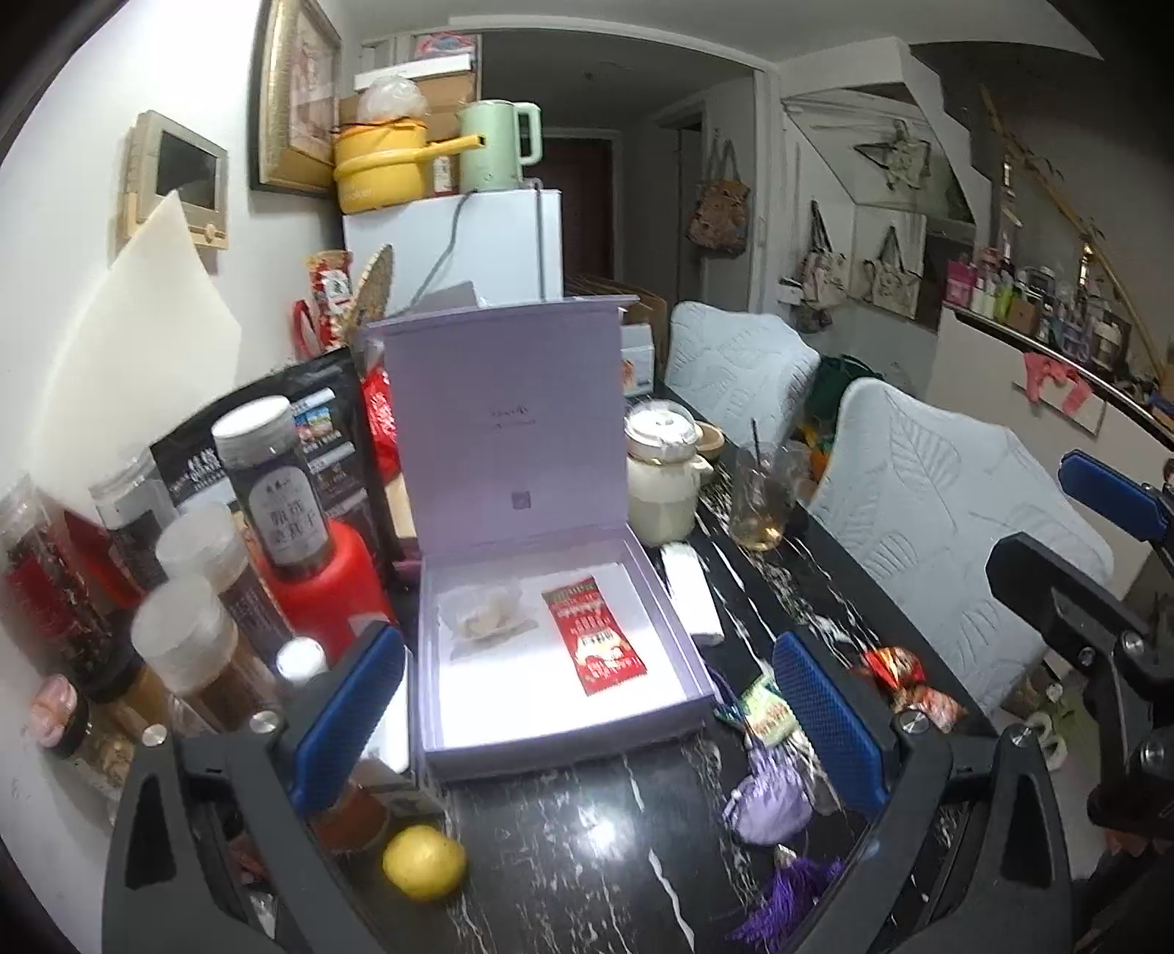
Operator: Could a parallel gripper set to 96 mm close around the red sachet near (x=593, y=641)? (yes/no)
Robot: yes
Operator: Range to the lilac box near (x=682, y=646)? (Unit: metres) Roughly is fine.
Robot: 0.36
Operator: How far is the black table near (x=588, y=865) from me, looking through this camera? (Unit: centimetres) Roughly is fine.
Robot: 24
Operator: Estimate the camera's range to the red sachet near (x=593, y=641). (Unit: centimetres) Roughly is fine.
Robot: 40
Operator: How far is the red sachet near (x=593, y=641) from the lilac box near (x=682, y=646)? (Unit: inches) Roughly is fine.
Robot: 3
